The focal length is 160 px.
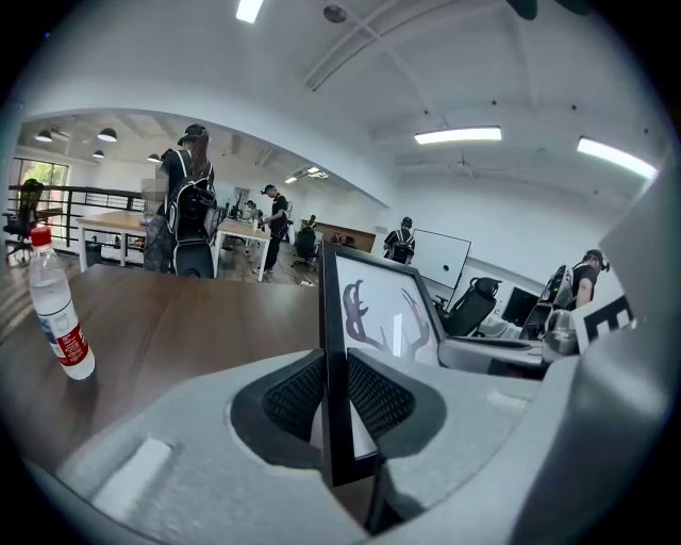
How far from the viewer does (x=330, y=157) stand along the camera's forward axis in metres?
2.47

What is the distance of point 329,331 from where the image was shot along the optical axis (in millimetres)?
119

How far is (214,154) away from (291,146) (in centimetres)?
314.4

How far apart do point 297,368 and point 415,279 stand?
173mm

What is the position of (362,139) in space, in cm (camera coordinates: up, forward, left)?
(256.0, 262.5, -48.7)

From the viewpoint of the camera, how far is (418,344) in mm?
145

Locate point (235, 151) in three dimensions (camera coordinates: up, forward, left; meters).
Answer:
(3.356, 3.469, 2.868)

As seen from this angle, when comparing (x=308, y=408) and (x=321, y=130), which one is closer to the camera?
(x=308, y=408)

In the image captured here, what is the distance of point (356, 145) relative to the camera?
262.5cm

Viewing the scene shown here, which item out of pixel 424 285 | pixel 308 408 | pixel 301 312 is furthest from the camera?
pixel 301 312

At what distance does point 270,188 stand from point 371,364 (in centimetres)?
329.7

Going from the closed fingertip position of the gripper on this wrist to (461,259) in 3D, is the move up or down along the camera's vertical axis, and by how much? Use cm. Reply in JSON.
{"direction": "up", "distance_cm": 24.8}

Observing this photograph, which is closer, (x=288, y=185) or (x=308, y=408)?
(x=308, y=408)

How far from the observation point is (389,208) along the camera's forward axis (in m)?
3.68

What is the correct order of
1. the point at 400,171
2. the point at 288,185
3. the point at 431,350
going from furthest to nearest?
the point at 288,185
the point at 400,171
the point at 431,350

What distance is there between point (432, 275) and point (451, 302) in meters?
0.61

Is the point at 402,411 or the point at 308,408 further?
the point at 308,408

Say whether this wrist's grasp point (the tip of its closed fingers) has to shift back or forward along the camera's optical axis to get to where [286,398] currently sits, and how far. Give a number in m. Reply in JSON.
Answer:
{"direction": "back", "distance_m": 0.043}

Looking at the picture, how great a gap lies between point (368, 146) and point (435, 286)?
120.63 inches

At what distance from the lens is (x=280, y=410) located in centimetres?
6.1

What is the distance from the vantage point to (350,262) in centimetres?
16.3

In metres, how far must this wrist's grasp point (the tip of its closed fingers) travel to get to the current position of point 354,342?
0.02

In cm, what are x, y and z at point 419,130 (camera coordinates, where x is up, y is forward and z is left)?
(231.7, 198.0, -135.8)

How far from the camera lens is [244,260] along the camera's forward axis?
311.4 cm

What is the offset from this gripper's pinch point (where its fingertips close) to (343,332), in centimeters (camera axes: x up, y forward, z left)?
(0.4, 1.2, 0.4)

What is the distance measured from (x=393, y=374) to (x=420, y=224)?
141.00 inches

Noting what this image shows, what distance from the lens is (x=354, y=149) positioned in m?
2.64
